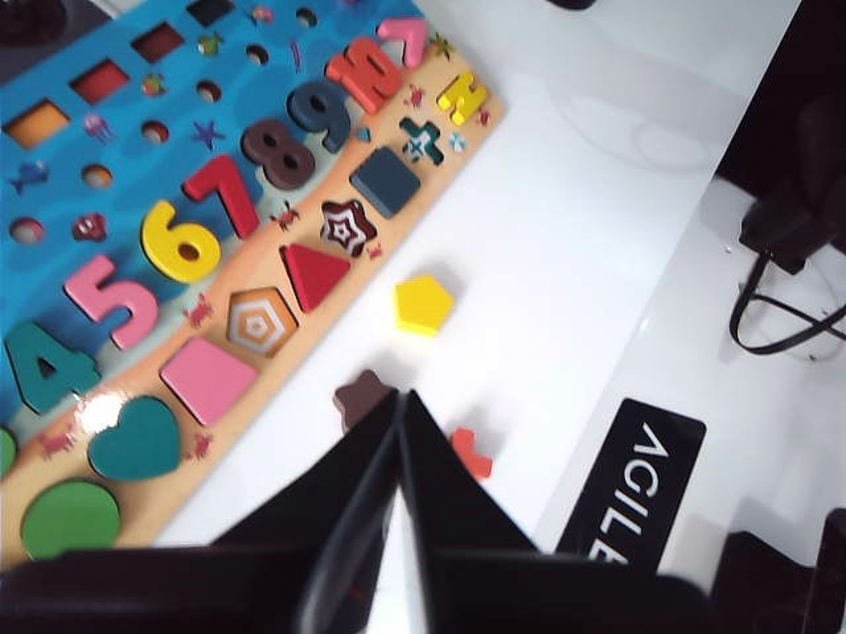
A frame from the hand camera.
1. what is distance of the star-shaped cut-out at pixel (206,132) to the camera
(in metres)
Roughly 0.308 metres
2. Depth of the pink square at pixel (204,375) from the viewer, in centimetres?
Roughly 27.7 centimetres
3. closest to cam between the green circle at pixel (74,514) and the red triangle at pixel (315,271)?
The green circle
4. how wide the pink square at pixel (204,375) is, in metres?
Roughly 0.034 metres
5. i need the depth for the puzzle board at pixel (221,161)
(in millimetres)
Roughly 301 millimetres
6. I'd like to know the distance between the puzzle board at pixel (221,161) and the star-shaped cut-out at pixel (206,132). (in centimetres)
Roughly 2.0 centimetres
